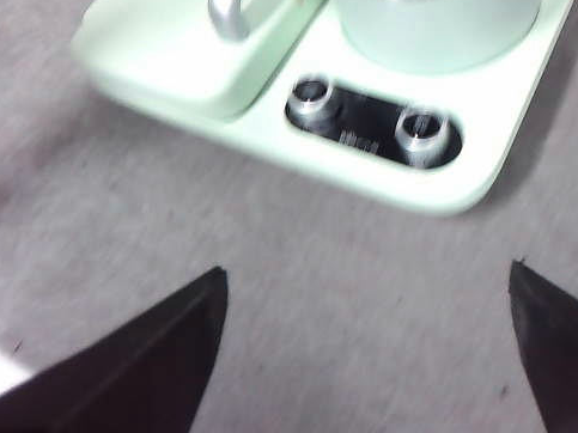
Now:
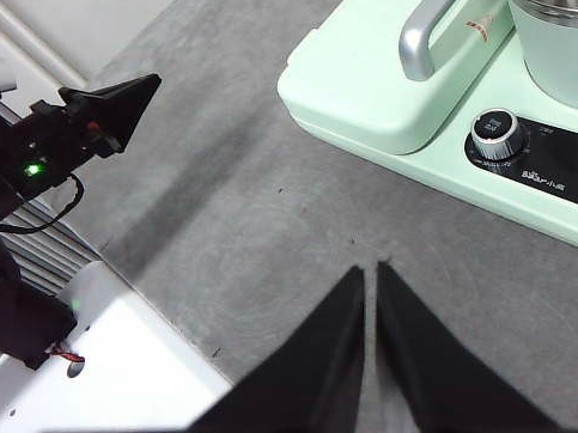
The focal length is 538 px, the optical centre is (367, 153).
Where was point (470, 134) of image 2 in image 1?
[289, 100]
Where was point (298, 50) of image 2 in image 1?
[96, 8]
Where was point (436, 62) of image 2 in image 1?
[251, 23]
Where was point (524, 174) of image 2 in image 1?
[342, 137]
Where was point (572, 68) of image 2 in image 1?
[382, 34]
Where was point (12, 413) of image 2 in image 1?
out of view
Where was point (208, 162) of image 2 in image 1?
out of view
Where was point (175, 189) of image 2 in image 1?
out of view
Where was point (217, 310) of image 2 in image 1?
[14, 303]
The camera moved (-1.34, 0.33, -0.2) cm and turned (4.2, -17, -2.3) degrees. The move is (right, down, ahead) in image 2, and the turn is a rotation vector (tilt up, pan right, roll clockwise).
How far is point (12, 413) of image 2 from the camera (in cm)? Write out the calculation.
In image 1: out of view, so can't triangulate
Depth by eye ≈ 50.0 cm
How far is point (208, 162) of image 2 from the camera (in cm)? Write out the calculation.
In image 1: out of view, so can't triangulate
Depth by eye ≈ 60.3 cm
